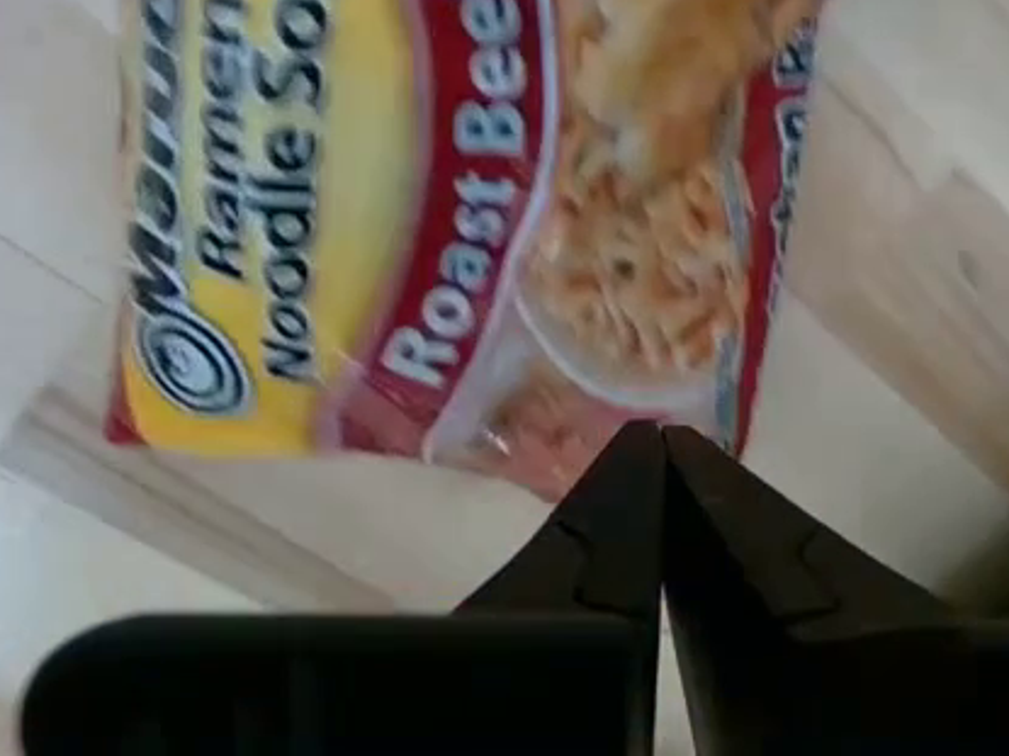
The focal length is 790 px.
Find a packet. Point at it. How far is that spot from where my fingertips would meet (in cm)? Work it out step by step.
Where the fingertips would meet: pixel (665, 459), depth ≈ 10.9 cm
Packet: pixel (468, 74), depth ≈ 10.7 cm
Ahead = object depth - fingertip depth = 10.7 - 10.9 = -0.2 cm
Right of the fingertips ≈ -2.7 cm
Down from the fingertips ≈ -5.3 cm
Total distance = sqrt(ahead^2 + right^2 + down^2) = sqrt((-0.2)^2 + (-2.7)^2 + (-5.3)^2) = 6.0 cm
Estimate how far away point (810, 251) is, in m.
0.167
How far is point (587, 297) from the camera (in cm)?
12.3
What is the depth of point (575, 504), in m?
0.078
